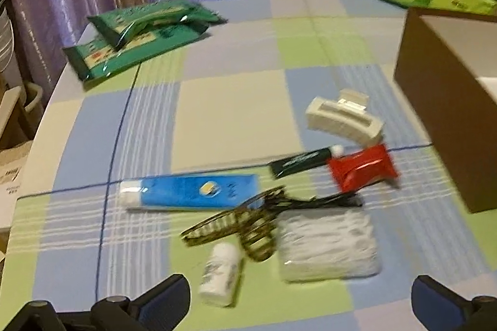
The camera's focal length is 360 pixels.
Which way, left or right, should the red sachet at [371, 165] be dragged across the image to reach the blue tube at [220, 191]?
Left.

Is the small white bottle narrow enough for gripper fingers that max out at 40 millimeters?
Yes.

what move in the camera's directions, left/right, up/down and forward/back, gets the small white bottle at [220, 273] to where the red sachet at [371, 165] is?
Right: 133 millimeters, then up: 90 millimeters, then forward: 83 millimeters.

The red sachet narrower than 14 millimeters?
No.

